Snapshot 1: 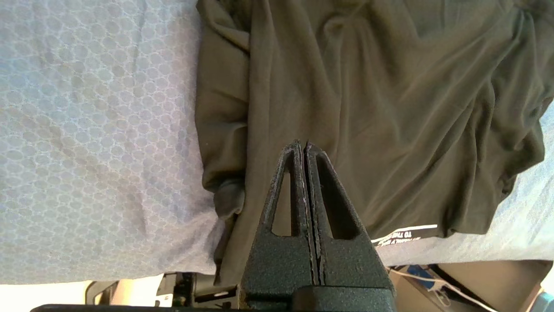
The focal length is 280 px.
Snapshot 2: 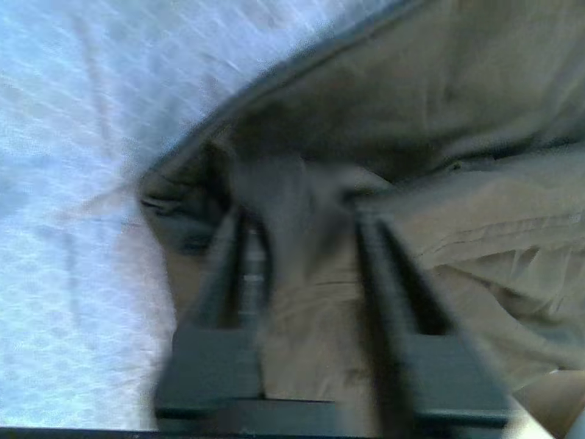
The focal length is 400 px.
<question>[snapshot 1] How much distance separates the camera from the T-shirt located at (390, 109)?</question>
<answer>Looks like 266 mm.</answer>
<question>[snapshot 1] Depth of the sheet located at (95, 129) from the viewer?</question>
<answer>The sheet located at (95, 129) sits about 174 mm away.</answer>
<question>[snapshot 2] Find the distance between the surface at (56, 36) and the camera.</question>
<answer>Around 112 mm.</answer>
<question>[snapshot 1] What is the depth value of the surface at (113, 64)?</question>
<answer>About 166 mm from the camera.</answer>
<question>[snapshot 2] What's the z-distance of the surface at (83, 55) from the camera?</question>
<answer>Somewhere near 116 mm.</answer>
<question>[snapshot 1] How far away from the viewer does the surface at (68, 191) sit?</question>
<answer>It's 185 mm away.</answer>
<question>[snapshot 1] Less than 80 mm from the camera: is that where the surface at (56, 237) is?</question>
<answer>nope</answer>
